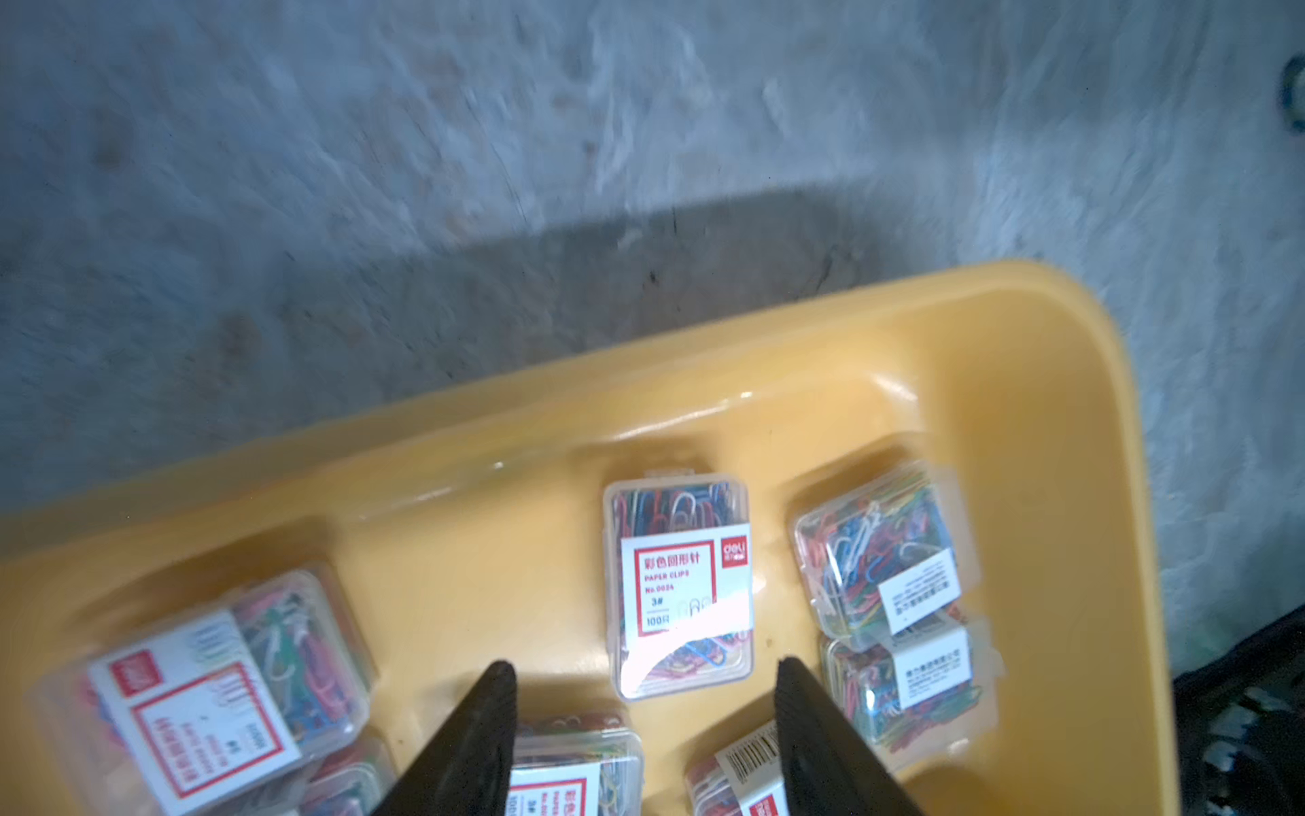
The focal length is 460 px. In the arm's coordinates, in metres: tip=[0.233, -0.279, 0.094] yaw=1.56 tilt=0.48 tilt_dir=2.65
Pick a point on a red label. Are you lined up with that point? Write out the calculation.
Red label: at (138, 675)
Going straight down, the gripper lands at: (602, 568)
Gap right in the image ~ -0.126 m
Gap up in the image ~ -0.014 m
Image right, in the arm's axes = (cos(yaw), sin(yaw)) = (cos(1.56), sin(1.56)) = (0.011, 1.000)
Image up, in the arm's axes = (-sin(yaw), cos(yaw)) = (-1.000, 0.011)
Move = gap right * image right + gap up * image up = -0.126 * (0.011, 1.000) + (-0.014) * (-1.000, 0.011) = (0.013, -0.126) m
New position = tip + move = (0.233, -0.279) + (0.013, -0.126) = (0.246, -0.405) m
Length of the move = sqrt(0.013**2 + (-0.126)**2) = 0.127 m
Lined up (within 0.02 m)? 0.127 >= 0.02, so no
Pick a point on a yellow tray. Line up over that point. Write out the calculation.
Yellow tray: at (442, 494)
Going straight down, the gripper lands at: (602, 568)
Gap right in the image ~ -0.053 m
Gap up in the image ~ 0.022 m
Image right, in the arm's axes = (cos(yaw), sin(yaw)) = (cos(1.56), sin(1.56)) = (0.011, 1.000)
Image up, in the arm's axes = (-sin(yaw), cos(yaw)) = (-1.000, 0.011)
Move = gap right * image right + gap up * image up = -0.053 * (0.011, 1.000) + 0.022 * (-1.000, 0.011) = (-0.023, -0.053) m
New position = tip + move = (0.233, -0.279) + (-0.023, -0.053) = (0.210, -0.332) m
Length of the move = sqrt((-0.023)**2 + (-0.053)**2) = 0.058 m
Already lined up (within 0.02 m)? 0.058 >= 0.02, so no
